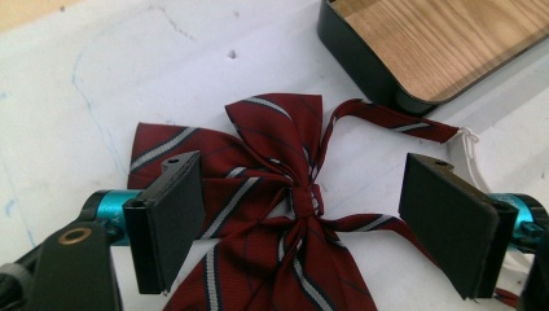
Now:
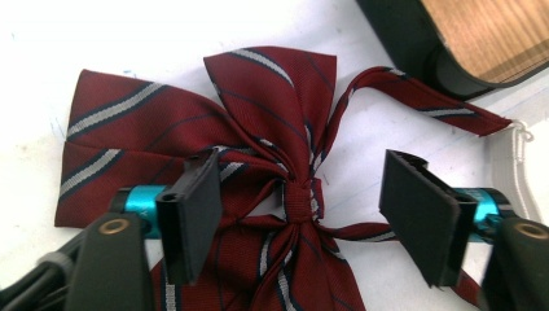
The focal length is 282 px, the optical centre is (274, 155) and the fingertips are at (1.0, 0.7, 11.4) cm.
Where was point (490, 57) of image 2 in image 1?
[437, 84]
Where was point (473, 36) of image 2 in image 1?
[422, 71]
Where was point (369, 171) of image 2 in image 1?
[358, 178]
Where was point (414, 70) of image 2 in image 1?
[381, 99]
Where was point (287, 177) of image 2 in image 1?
[293, 184]
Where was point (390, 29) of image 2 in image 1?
[358, 72]
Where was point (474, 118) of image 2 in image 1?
[431, 129]
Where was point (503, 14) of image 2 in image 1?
[442, 54]
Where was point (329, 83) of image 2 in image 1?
[318, 115]
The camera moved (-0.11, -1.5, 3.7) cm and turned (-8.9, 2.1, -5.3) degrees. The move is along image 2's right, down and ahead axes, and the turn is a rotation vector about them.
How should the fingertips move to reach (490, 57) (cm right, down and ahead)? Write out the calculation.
Match in image 1: (437, 84)
Lens distortion: small
Without the rotation = (437, 84) rotated by (8.9, -2.1, 5.3) degrees = (439, 53)
Disparity in x = 439 − 490 = -51 px
Pixels from centre = 439 − 274 = 165 px
Depth = (focal length × move right − pixels from centre × move ahead) ÷ disparity = (282 × (-0.11) − 165 × 3.7) ÷ (-51) = (-31.02 − 610.5) ÷ (-51) = -641.52 ÷ (-51) = 12.6 cm
Right of the camera = (x − centre x) × depth ÷ focal length = (490 − 274) × 12.6 ÷ 282 = 9.7 cm
Down from the camera = (y − centre y) × depth ÷ focal length = (57 − 155) × 12.6 ÷ 282 = -4.4 cm
Offset = (right, down, depth) − fingertips = (9.7, -4.4, 12.6) − (1.0, 0.7, 11.4) = (8.7, -5.1, 1.2) cm
If I closed now, would that point be between the fingertips? no
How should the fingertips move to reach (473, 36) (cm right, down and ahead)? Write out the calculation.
Match in image 1: (422, 71)
Lens distortion: small
Without the rotation = (422, 71) rotated by (8.9, -2.1, 5.3) degrees = (426, 37)
Disparity in x = 426 − 473 = -47 px
Pixels from centre = 426 − 274 = 152 px
Depth = (focal length × move right − pixels from centre × move ahead) ÷ disparity = (282 × (-0.11) − 152 × 3.7) ÷ (-47) = (-31.02 − 562.4) ÷ (-47) = -593.42 ÷ (-47) = 12.6 cm
Right of the camera = (x − centre x) × depth ÷ focal length = (473 − 274) × 12.6 ÷ 282 = 8.9 cm
Down from the camera = (y − centre y) × depth ÷ focal length = (36 − 155) × 12.6 ÷ 282 = -5.3 cm
Offset = (right, down, depth) − fingertips = (8.9, -5.3, 12.6) − (1.0, 0.7, 11.4) = (7.9, -6.0, 1.2) cm
If I closed now, would that point be between the fingertips? no
